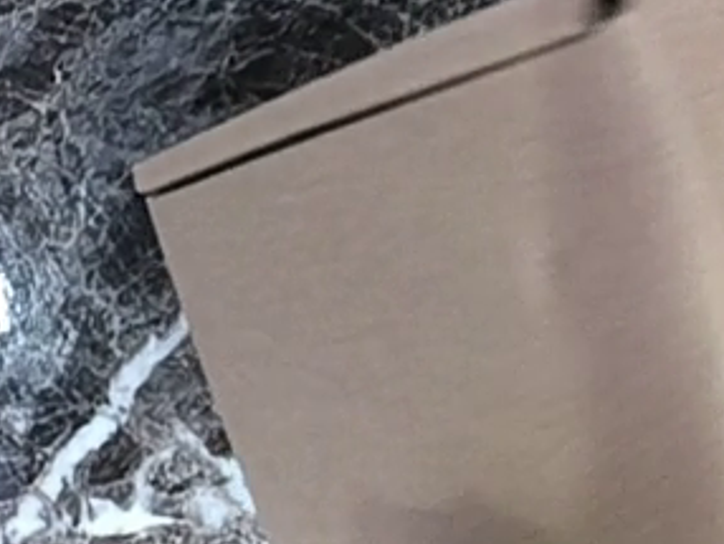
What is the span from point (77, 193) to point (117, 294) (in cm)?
2.2

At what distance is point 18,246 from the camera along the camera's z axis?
0.17 metres

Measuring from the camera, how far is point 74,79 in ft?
0.54

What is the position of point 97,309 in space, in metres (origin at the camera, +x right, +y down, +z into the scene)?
(-0.053, 0.008, 0.170)

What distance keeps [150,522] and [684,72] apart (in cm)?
14.3

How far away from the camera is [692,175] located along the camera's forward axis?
0.251 feet

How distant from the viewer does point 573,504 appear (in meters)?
0.09

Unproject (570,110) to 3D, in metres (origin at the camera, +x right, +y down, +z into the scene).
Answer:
(0.020, -0.015, 0.078)

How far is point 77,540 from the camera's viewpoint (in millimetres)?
176

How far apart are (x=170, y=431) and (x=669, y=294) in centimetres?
12.0

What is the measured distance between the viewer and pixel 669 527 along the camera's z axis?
0.287 ft

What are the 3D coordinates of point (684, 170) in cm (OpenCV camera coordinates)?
(3.0, -0.9, 7.6)

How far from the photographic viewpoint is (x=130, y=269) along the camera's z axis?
0.17m

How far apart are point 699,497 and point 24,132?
0.14 metres

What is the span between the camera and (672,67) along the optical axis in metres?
0.07

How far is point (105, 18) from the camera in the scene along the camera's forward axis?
0.16 metres
